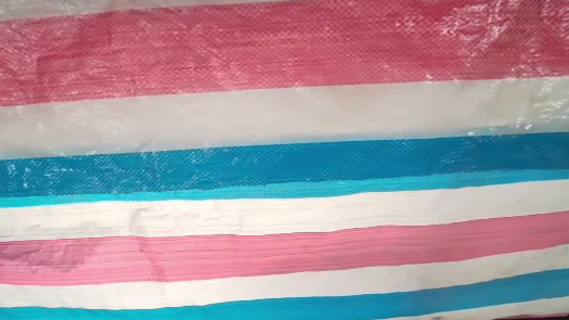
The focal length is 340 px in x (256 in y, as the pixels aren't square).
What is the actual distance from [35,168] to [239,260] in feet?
0.772

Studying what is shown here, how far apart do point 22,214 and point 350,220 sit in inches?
14.22

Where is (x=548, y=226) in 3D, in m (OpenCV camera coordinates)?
(0.320, 0.108, 0.429)

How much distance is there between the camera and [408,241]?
15.31 inches

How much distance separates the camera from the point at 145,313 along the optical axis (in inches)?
15.32

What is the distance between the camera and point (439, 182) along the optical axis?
1.175 ft

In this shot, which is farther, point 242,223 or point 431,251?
point 431,251

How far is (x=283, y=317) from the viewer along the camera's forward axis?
0.424 metres

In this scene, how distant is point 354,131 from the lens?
329 mm

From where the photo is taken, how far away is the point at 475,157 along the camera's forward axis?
0.347m

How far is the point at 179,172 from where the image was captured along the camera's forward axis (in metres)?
0.316

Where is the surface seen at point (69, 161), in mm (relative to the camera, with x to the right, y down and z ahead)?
(-199, 1, 313)

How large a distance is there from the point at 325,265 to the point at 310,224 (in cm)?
7.7

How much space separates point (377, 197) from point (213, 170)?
0.169 m

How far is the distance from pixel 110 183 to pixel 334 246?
0.248 m

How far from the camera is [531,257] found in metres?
0.444

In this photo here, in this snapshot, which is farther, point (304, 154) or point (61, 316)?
point (61, 316)

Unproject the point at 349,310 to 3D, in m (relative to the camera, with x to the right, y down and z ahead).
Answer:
(0.094, 0.268, 0.428)

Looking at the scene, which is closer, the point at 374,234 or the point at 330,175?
the point at 330,175

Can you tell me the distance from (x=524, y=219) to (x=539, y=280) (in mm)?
163

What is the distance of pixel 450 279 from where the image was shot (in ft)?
1.383
